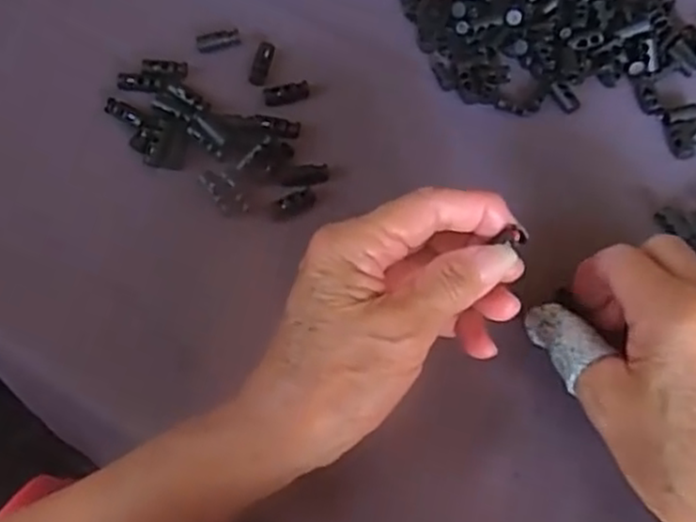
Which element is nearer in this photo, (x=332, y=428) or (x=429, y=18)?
(x=332, y=428)

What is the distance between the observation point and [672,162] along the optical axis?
1.241 feet

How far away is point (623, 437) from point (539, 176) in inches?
5.60

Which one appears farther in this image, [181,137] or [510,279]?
[181,137]

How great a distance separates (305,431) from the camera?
0.26 meters

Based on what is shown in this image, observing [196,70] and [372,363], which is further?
[196,70]

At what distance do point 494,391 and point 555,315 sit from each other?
4.3 centimetres

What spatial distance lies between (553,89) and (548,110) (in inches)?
0.51

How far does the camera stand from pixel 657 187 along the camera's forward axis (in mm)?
375

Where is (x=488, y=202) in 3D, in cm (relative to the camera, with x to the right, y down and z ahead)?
(5.5, -2.3, 28.4)

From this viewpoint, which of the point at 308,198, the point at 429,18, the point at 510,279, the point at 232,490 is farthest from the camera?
the point at 429,18

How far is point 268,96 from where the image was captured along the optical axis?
1.241 feet

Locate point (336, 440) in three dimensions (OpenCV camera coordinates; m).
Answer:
(-0.004, 0.063, 0.260)

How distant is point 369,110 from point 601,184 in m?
0.12

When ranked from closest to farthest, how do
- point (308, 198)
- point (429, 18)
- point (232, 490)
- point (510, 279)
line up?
point (232, 490) → point (510, 279) → point (308, 198) → point (429, 18)

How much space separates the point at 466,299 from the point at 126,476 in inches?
5.63

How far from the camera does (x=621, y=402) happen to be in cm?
28.2

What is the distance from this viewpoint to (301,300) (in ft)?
0.88

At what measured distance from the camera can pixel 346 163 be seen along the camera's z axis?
369 mm

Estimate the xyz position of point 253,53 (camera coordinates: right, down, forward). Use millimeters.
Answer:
(-53, -116, 390)

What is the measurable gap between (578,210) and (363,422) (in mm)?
176

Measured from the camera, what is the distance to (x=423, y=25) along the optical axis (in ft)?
1.32

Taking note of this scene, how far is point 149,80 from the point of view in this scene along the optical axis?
37.7cm
